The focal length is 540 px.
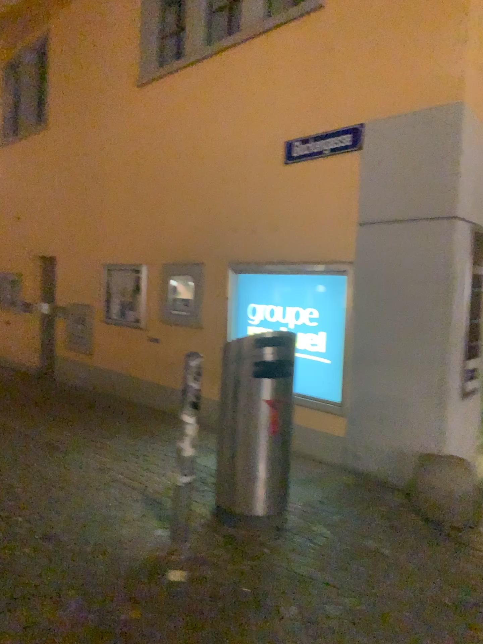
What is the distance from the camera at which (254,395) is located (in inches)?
133

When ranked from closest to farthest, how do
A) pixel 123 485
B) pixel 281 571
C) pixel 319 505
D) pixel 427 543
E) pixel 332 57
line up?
1. pixel 281 571
2. pixel 427 543
3. pixel 319 505
4. pixel 123 485
5. pixel 332 57

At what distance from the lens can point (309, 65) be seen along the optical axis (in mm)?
4770

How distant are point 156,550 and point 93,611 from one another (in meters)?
0.61

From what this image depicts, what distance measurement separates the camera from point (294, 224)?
4.93 metres

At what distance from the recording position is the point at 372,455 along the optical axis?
4.34 meters

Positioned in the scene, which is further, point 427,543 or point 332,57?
point 332,57

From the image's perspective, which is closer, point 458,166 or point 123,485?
point 458,166

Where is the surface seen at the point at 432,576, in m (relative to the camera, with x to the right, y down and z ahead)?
(1.07, 1.45, 2.98)

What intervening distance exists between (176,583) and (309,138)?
3.69m

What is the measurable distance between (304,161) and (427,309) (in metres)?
1.78

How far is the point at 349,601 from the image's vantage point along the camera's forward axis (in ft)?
8.89

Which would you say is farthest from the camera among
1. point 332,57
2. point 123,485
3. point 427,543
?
point 332,57

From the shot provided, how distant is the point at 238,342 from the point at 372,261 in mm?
1519

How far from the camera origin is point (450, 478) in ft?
12.1

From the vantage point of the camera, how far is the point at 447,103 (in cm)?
387

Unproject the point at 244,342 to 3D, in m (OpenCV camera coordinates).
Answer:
(0.02, 0.17, 3.41)

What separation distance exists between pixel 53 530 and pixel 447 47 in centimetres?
424

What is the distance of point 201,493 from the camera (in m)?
3.83

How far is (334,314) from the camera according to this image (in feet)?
15.5

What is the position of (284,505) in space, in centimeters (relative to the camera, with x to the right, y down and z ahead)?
(30, 132, 371)

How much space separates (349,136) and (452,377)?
2120 mm
